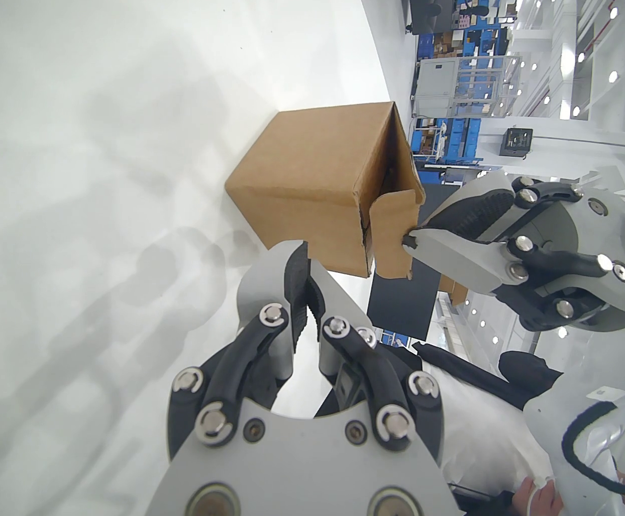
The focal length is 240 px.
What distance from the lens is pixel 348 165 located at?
123 mm

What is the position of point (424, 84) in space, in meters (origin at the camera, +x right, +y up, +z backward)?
(2.463, 3.831, -5.237)

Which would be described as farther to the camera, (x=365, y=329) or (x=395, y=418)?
(x=365, y=329)

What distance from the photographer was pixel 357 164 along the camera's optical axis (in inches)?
4.82

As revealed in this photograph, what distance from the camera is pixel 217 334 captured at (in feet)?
0.511

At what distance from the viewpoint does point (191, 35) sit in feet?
0.352

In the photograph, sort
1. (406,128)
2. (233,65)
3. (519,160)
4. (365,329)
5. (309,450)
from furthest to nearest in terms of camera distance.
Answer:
(519,160) > (406,128) > (233,65) > (365,329) > (309,450)

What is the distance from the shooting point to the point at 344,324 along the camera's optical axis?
84 mm

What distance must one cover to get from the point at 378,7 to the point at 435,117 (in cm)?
441.8

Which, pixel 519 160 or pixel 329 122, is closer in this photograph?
pixel 329 122

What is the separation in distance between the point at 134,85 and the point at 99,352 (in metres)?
0.111

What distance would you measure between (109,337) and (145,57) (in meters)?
0.118

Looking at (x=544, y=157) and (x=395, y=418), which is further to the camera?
(x=544, y=157)

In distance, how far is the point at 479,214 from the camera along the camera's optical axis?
0.130 meters

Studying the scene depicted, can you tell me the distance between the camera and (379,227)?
0.435ft

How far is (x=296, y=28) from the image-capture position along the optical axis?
0.180 meters

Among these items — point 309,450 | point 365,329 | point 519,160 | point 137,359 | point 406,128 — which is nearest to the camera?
point 309,450

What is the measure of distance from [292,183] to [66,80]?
0.306 feet

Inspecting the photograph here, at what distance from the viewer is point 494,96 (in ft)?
17.588

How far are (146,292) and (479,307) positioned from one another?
7.518 meters

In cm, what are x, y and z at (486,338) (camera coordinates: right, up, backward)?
(444.1, -204.5, -602.5)

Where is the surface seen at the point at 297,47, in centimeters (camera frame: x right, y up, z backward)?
(-1.2, 16.7, -18.6)

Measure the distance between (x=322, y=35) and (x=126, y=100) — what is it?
208 millimetres
